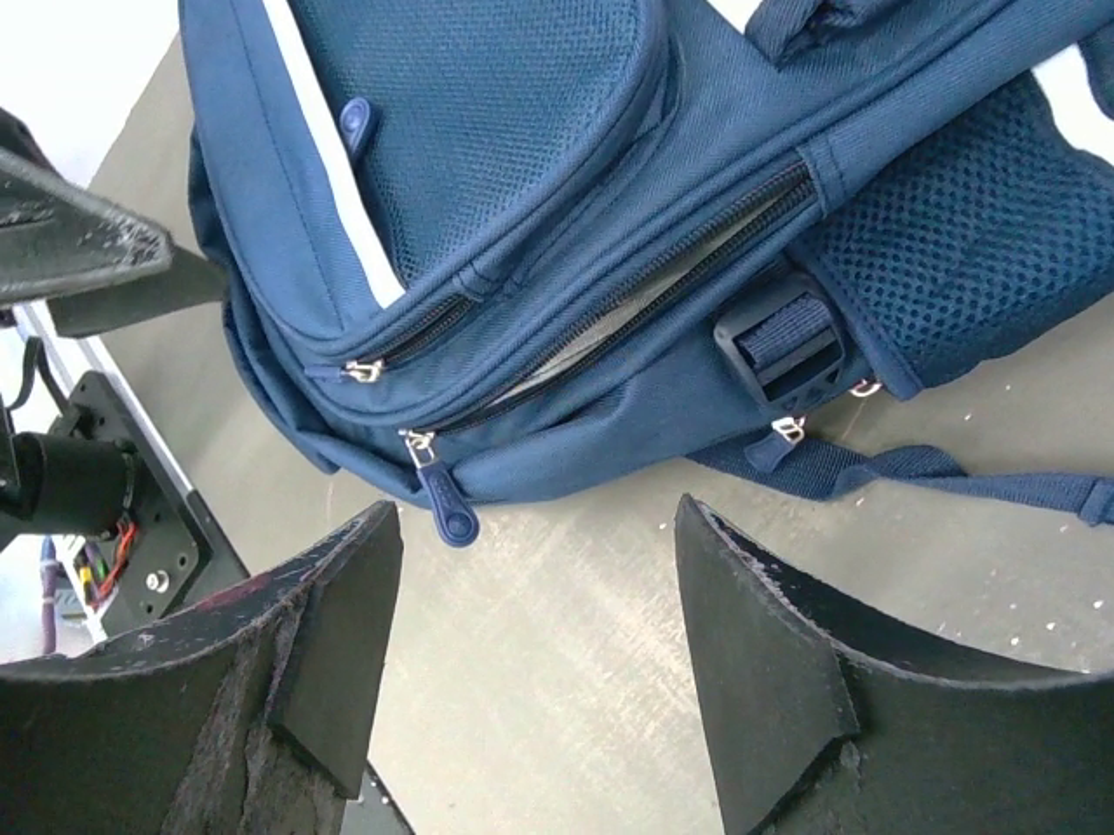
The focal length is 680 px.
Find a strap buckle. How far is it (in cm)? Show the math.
Location: (784, 340)
Endpoints: (736, 376), (837, 313)
Apparent size = sqrt((837 - 736)^2 + (376 - 313)^2) = 119 px
True size ≈ 3.2 cm
Distance from the camera = focal length * true size / apparent size = 680 * 3.2 / 119 = 18.3 cm
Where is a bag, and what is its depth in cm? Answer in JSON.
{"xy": [484, 218], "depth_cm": 18.1}
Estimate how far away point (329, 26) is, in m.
0.220
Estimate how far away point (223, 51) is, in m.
0.250
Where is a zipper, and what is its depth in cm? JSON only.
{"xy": [724, 235], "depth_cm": 17.8}
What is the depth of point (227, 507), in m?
0.417
